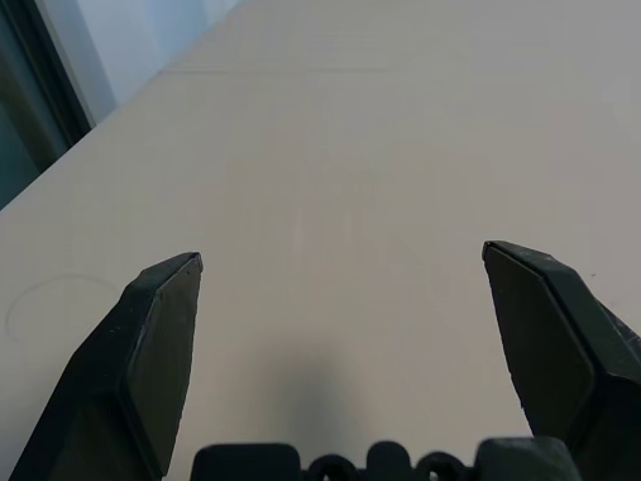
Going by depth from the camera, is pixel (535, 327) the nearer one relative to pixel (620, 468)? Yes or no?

no

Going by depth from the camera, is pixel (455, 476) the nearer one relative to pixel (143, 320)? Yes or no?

yes

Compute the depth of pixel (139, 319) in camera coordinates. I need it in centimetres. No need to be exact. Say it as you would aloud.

nine centimetres

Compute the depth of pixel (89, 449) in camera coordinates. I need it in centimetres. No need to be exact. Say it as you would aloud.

seven centimetres

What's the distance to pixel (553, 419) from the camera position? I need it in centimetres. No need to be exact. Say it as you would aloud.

nine centimetres

